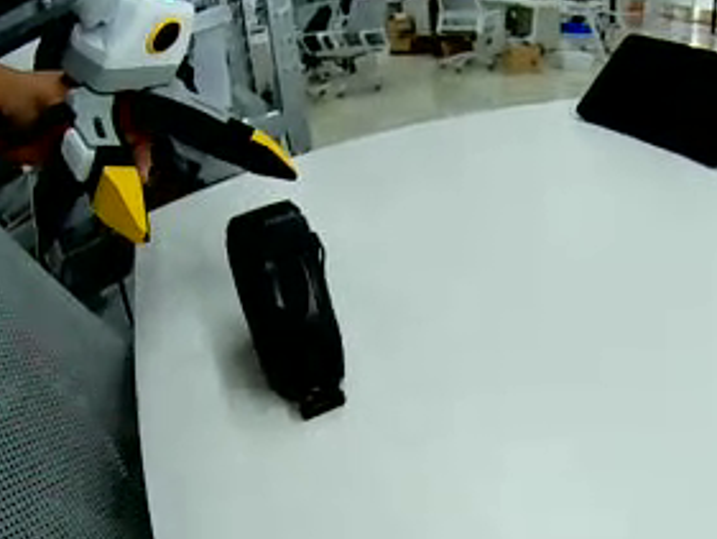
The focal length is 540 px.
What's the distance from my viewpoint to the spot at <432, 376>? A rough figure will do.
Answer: 0.27 meters
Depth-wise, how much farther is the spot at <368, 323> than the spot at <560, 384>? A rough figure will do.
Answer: 0.07 meters
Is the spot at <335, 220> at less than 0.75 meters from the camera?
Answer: yes
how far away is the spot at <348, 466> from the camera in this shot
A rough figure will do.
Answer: 0.23 meters
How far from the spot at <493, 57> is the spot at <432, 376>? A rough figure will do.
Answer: 3.87 meters
